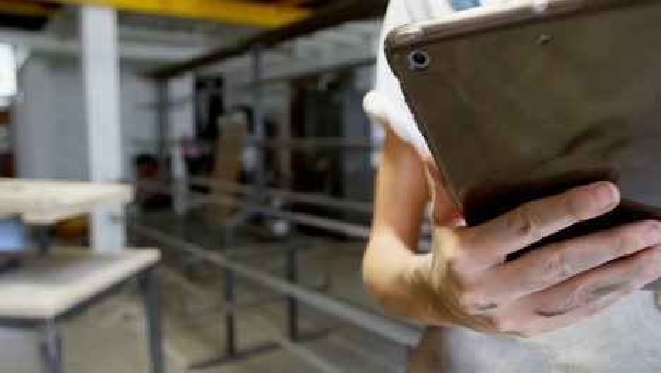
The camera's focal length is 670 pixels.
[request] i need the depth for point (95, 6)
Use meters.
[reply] 5.856
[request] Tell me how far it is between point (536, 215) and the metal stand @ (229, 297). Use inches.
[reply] 130.8
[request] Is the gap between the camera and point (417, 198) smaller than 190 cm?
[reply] yes
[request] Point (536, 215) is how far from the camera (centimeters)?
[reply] 96.2
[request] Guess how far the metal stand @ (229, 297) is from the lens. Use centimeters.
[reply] 409.1
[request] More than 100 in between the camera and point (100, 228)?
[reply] yes
